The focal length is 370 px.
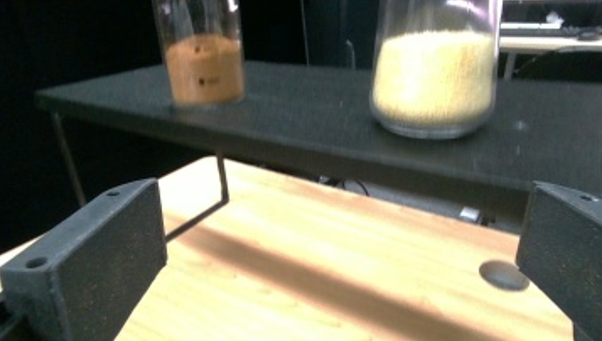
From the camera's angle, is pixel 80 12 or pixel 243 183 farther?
pixel 80 12

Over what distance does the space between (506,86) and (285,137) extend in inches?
8.28

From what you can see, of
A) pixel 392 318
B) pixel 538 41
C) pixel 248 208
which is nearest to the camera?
pixel 392 318

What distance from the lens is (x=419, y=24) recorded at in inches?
6.98

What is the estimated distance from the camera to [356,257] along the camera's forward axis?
35.4 cm

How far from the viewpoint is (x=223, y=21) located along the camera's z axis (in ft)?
0.839

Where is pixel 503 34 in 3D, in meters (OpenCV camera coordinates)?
(0.853, -0.573, 1.515)

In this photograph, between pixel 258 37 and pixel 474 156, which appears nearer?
pixel 474 156

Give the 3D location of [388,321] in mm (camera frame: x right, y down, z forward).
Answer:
(68, 116, 283)

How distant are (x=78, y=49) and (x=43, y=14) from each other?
0.121 metres

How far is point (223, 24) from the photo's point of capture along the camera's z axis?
0.840 feet

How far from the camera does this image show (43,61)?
0.966m

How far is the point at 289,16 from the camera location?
4.668ft

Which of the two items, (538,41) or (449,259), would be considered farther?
(538,41)

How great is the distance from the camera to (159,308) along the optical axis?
30.2 cm

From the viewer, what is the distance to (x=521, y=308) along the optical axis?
0.945ft

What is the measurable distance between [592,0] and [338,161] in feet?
6.402

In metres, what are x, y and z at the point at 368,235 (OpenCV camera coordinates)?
(0.071, 0.068, 0.386)

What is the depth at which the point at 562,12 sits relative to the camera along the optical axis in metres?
1.609

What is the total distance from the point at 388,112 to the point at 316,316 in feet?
0.579

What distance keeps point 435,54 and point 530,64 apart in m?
1.053

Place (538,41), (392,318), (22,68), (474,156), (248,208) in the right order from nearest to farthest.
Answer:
(474,156)
(392,318)
(248,208)
(22,68)
(538,41)

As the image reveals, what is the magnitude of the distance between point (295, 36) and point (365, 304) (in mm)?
1332
